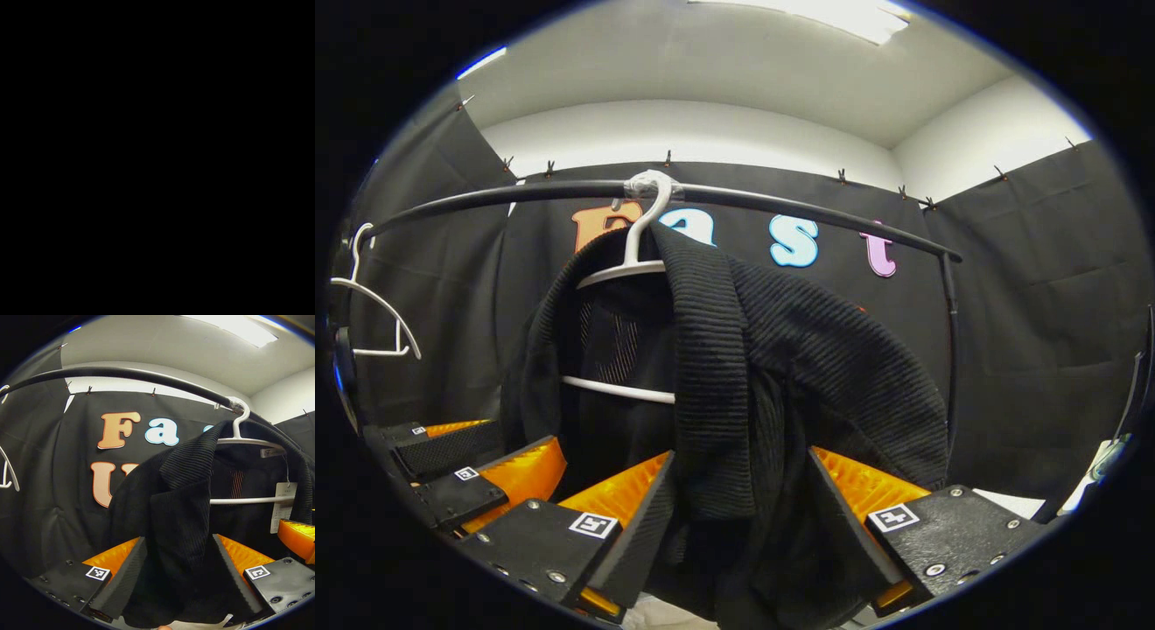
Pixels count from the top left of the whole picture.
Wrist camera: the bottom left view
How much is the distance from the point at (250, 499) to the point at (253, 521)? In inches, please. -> 1.6 in
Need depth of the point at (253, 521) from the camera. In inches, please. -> 5.9 in
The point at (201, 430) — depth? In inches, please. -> 37.1 in
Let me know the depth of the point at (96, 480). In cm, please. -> 79.4 cm
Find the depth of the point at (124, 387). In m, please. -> 1.029 m
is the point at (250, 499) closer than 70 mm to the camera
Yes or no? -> no
